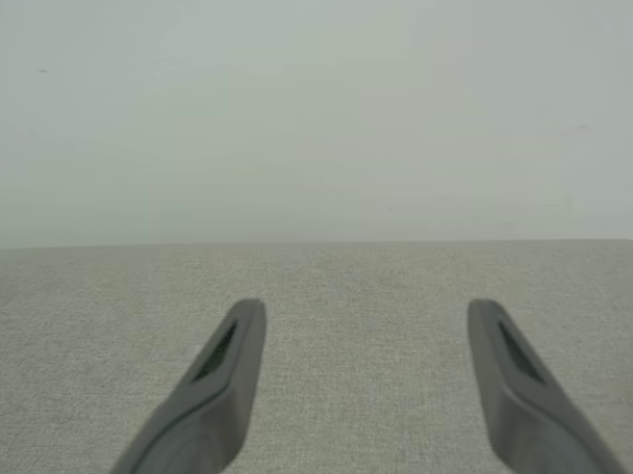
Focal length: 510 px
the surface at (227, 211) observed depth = 70.0 cm
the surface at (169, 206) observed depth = 70.7 cm
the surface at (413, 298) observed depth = 40.6 cm
